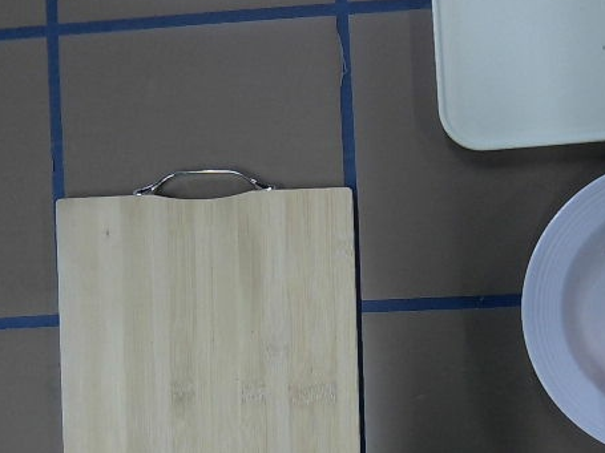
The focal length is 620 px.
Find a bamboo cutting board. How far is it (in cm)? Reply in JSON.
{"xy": [208, 311], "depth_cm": 50.4}
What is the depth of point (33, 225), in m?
0.517
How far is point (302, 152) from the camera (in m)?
0.499
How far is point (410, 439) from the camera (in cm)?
49.8
